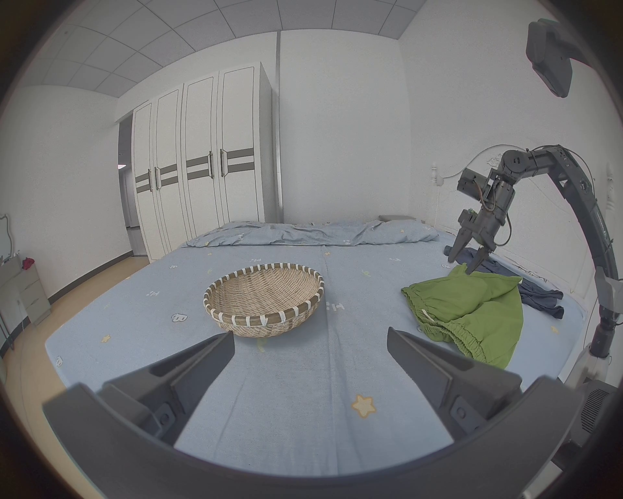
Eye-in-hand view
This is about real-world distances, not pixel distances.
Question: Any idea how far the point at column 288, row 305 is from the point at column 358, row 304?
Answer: approximately 18.4cm

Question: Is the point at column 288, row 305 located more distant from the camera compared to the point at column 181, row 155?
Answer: no

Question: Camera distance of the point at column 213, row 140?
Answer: approximately 117.2cm

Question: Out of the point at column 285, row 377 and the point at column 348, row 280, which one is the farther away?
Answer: the point at column 348, row 280

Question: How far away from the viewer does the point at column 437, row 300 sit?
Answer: approximately 34.8cm

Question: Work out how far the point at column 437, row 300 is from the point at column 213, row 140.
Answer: approximately 178.5cm

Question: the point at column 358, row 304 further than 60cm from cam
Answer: no

